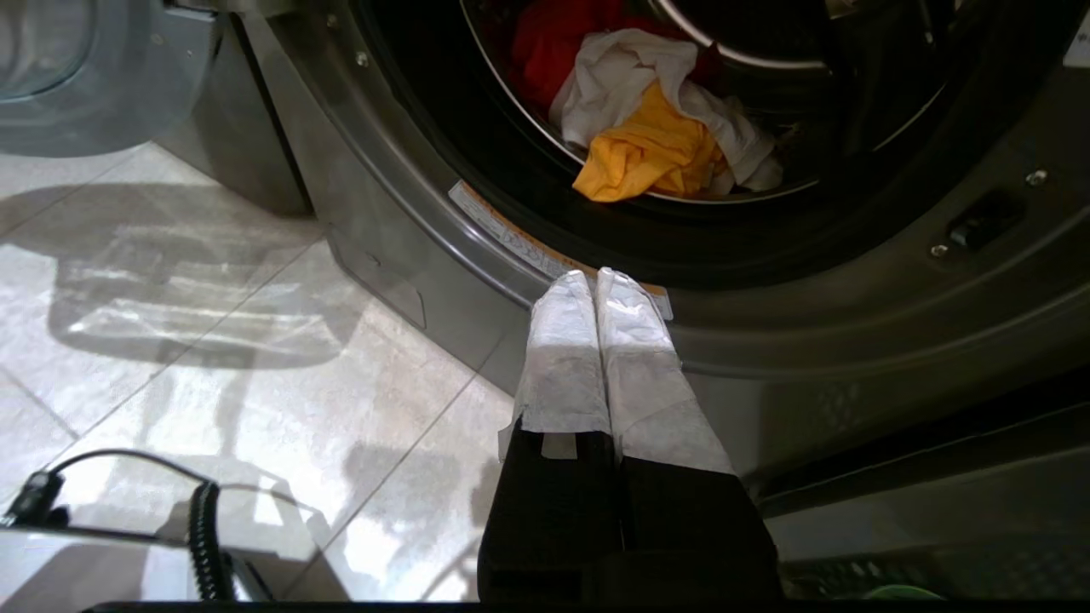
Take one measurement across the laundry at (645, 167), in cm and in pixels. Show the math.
Physical span ≈ 11.6 cm
Edges: (609, 202), (696, 119)
Span in pixels = √((696 − 609)² + (202 − 119)²) = 120 px
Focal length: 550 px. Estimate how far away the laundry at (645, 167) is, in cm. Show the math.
Distance from the camera = focal length × physical span / span in pixels = 550 × 11.6 / 120 = 53.2 cm
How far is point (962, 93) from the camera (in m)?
0.25
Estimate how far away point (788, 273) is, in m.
0.38
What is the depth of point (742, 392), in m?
0.47
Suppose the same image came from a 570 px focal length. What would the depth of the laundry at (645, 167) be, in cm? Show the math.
Distance from the camera = focal length × physical span / span in pixels = 570 × 11.6 / 120 = 55.1 cm
